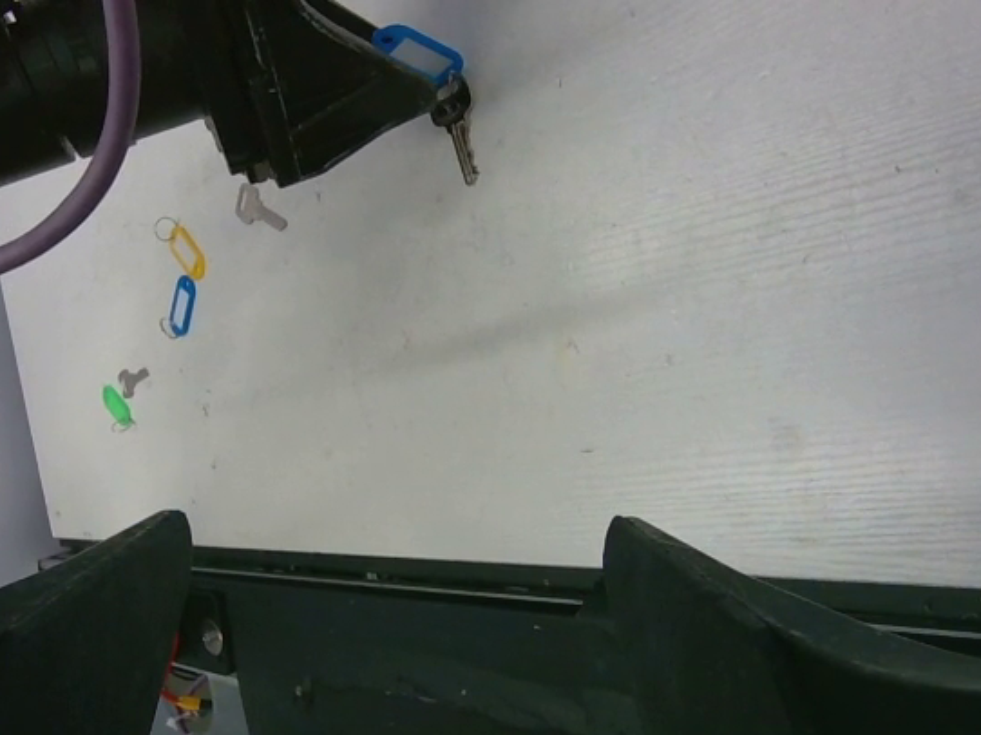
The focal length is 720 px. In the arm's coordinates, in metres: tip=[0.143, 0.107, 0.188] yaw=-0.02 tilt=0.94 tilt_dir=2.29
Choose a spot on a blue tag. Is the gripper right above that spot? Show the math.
Blue tag: pixel (420, 53)
Going straight down, the gripper lands at: (721, 400)
Gap right in the image ≈ -0.140 m
Gap up in the image ≈ 0.149 m
Image right, in the arm's axes = (cos(yaw), sin(yaw)) = (cos(-0.02), sin(-0.02)) = (1.000, -0.020)
Image up, in the arm's axes = (-sin(yaw), cos(yaw)) = (0.020, 1.000)
Move = gap right · image right + gap up · image up = -0.140 · (1.000, -0.020) + 0.149 · (0.020, 1.000) = (-0.137, 0.152) m
New position = tip + move = (0.143, 0.107) + (-0.137, 0.152) = (0.006, 0.259) m
Length of the move = √((-0.137)² + 0.152²) = 0.205 m
Lined up (within 0.02 m)? 0.205 ≥ 0.02, so no
